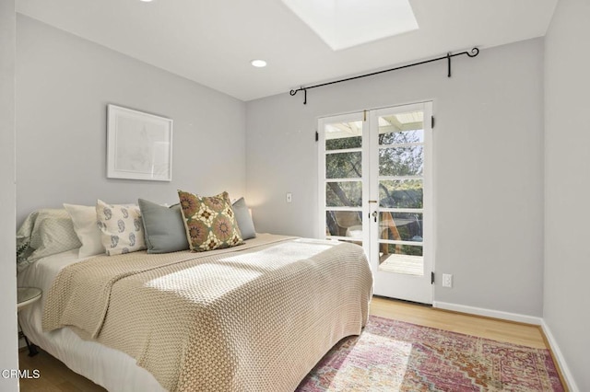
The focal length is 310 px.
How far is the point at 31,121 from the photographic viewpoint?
2230mm

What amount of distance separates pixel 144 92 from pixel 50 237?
61.6 inches

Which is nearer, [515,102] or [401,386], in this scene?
[401,386]

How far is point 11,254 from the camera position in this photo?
2.49ft

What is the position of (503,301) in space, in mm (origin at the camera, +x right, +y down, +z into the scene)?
(1803, 912, 2668)

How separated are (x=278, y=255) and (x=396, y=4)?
218 cm

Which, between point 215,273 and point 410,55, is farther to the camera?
point 410,55

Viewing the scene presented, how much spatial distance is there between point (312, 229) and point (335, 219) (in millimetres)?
304

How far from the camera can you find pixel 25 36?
2.19 m

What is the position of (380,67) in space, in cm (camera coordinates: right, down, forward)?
(88, -132, 318)

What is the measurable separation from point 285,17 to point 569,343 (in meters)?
2.74

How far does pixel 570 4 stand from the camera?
5.82ft

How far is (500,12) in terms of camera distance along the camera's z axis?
7.24ft

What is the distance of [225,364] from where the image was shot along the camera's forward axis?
1183 mm

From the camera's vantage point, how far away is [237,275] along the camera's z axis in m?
1.58

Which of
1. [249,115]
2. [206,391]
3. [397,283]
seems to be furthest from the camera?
[249,115]

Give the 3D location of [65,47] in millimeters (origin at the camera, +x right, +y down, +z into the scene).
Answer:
(-1789, -1162, 2412)

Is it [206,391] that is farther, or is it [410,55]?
[410,55]

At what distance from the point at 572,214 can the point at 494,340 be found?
1132mm

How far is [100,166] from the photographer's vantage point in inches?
104

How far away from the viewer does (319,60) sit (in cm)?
299

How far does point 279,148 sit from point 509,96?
2406mm

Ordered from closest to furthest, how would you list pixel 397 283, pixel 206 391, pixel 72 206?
1. pixel 206 391
2. pixel 72 206
3. pixel 397 283
